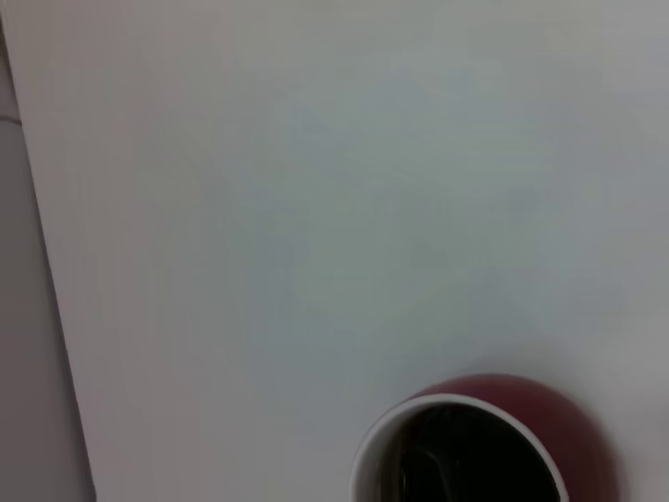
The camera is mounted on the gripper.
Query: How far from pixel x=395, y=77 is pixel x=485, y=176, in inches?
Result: 3.2 in.
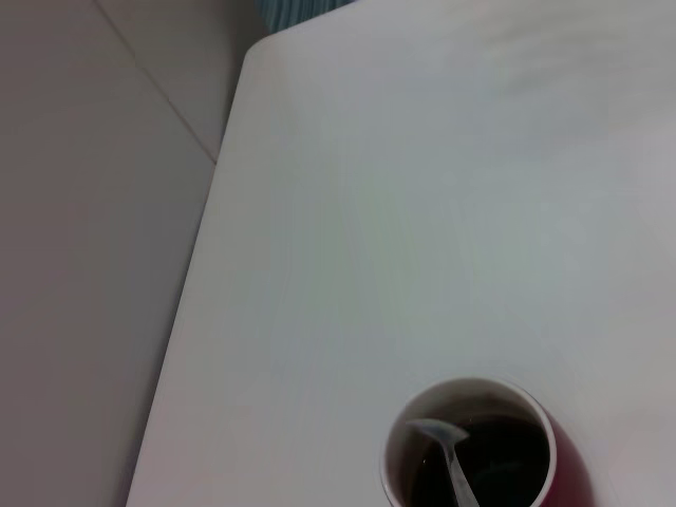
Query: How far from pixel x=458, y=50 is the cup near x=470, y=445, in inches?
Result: 15.9 in.
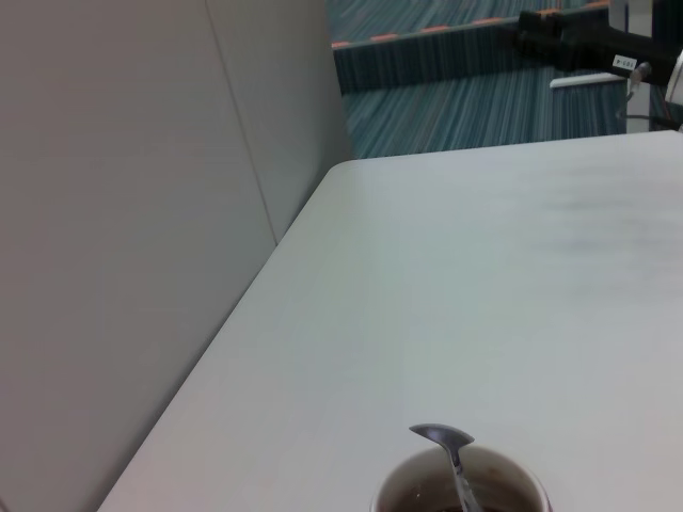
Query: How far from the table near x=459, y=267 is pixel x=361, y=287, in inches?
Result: 3.7 in.
